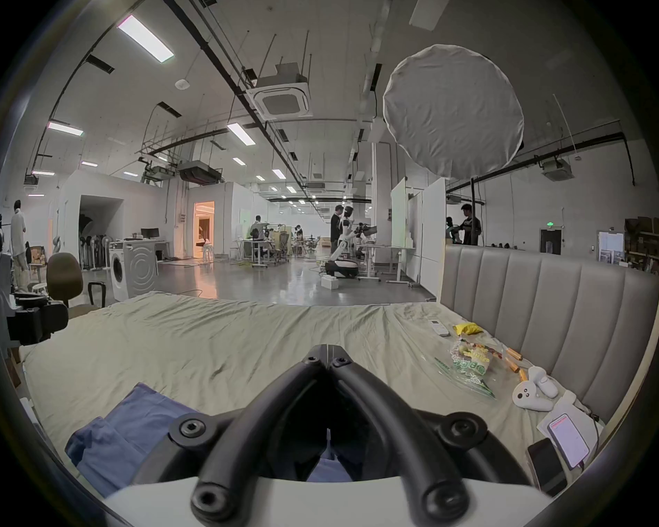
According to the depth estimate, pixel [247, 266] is 5.51 m from the camera.
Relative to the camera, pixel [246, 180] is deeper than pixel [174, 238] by 1.47 m.
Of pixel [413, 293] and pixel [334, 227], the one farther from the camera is pixel [334, 227].
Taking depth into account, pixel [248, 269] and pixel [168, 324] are 4.75 m apart.
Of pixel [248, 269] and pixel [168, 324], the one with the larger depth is pixel [248, 269].
